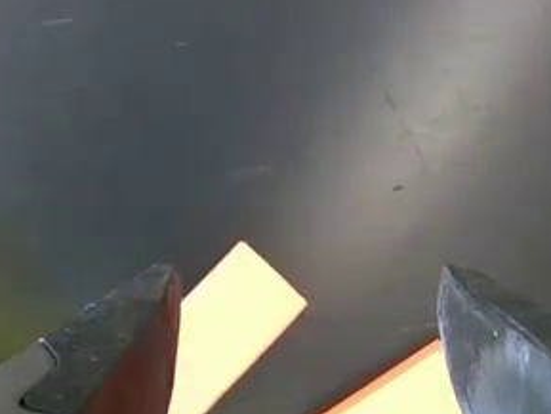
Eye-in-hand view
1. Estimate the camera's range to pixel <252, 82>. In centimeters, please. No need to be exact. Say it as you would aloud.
twenty-one centimetres
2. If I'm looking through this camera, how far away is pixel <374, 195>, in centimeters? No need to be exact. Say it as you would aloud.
twenty-one centimetres
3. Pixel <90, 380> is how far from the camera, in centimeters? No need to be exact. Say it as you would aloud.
six centimetres
